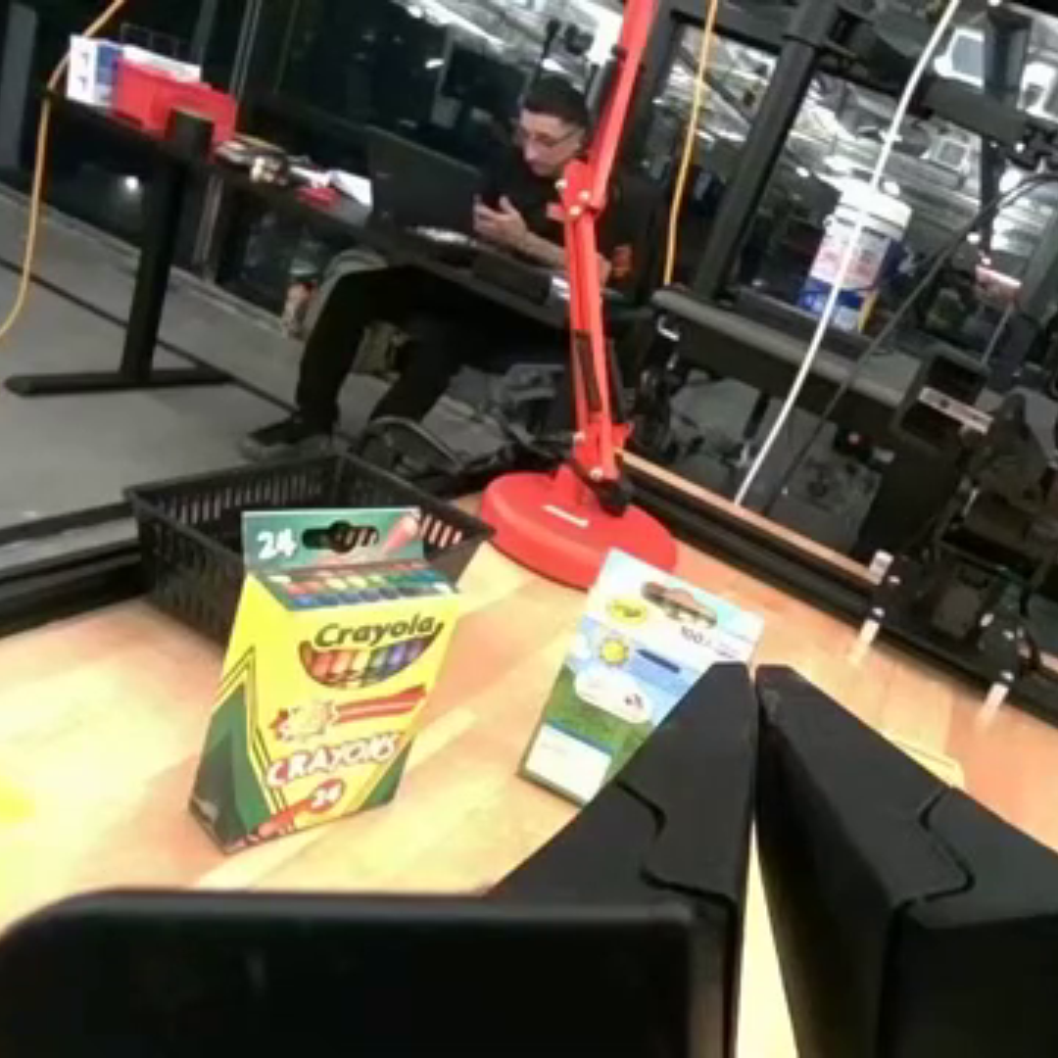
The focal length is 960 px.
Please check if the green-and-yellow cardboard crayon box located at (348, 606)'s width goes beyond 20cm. No
